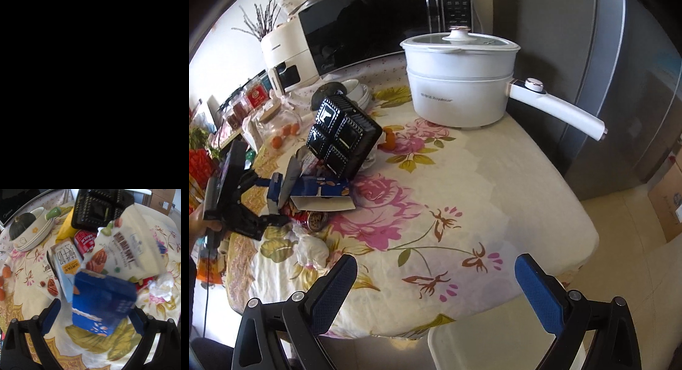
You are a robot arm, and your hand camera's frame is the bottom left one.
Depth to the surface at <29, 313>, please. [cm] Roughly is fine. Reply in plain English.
The surface at <29, 313> is at a depth of 15 centimetres.
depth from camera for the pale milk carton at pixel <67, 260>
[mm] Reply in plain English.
From the viewpoint of this photo, the pale milk carton at pixel <67, 260> is 132 millimetres away.
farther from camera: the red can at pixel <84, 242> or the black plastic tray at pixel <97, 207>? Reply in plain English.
From the camera's viewpoint, the farther of the red can at pixel <84, 242> and the black plastic tray at pixel <97, 207> is the red can.
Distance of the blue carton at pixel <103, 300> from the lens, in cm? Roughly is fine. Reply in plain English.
The distance between the lens and the blue carton at pixel <103, 300> is 7 centimetres.
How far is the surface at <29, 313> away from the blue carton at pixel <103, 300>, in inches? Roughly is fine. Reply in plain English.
The Euclidean distance from the surface at <29, 313> to the blue carton at pixel <103, 300> measures 7 inches.
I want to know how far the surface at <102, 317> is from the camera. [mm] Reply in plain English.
Seen from the camera, the surface at <102, 317> lies at a depth of 83 millimetres.
